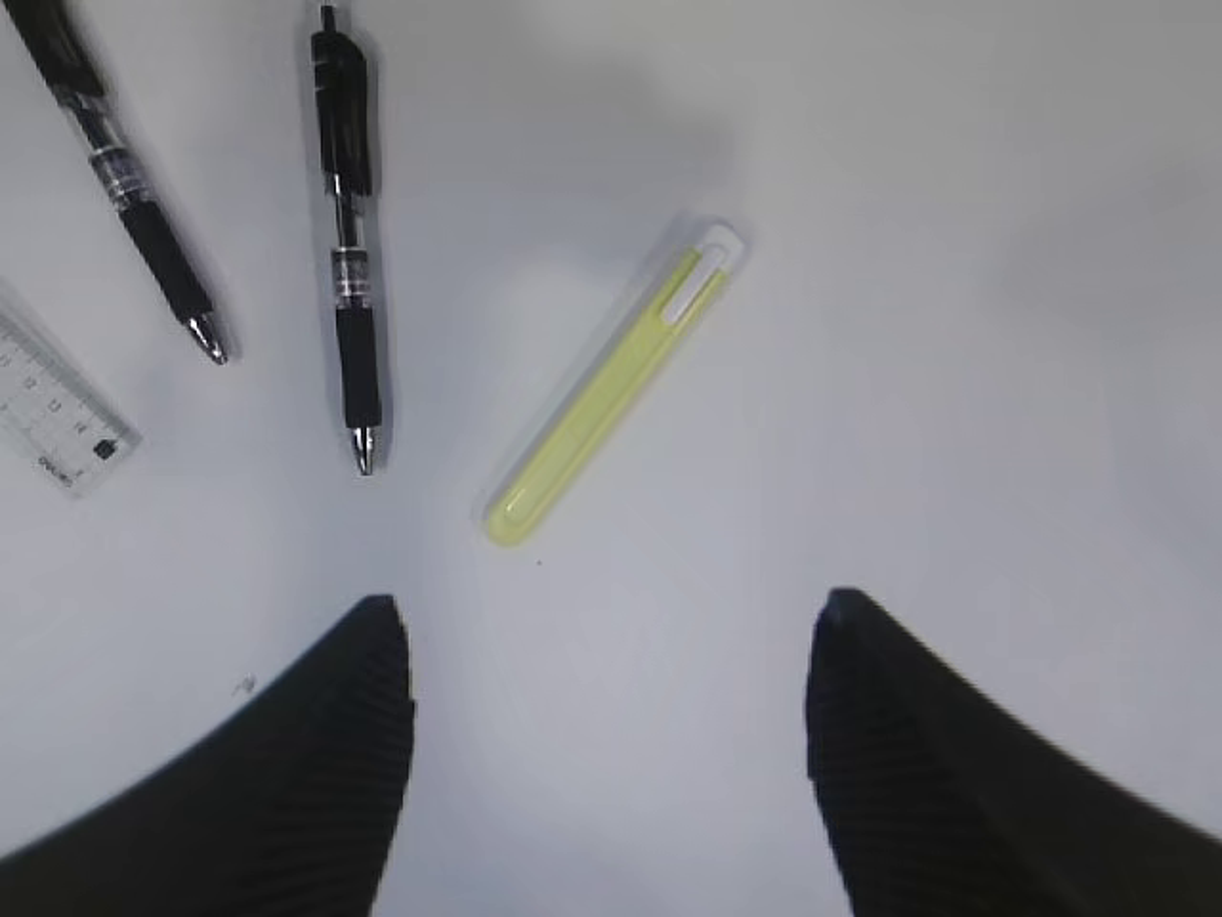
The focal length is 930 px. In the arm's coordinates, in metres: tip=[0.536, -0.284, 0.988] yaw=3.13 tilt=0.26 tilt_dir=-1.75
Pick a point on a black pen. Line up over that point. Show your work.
Black pen: pixel (58, 48)
Spot straight below the gripper: (570, 400)
Gap right in the picture ≈ -0.155 m
Gap up in the picture ≈ 0.110 m
Picture right, in the arm's axes = (cos(yaw), sin(yaw)) = (cos(3.13), sin(3.13)) = (-1.000, 0.012)
Picture up, in the arm's axes = (-sin(yaw), cos(yaw)) = (-0.012, -1.000)
Move = gap right × picture right + gap up × picture up = -0.155 × (-1.000, 0.012) + 0.110 × (-0.012, -1.000) = (0.154, -0.112) m
Target = tip + move = (0.536, -0.284) + (0.154, -0.112) = (0.690, -0.396) m
Distance to move = √(0.154² + (-0.112)²) = 0.190 m
Lined up before moving (within 0.02 m)? 0.190 ≥ 0.02, so no
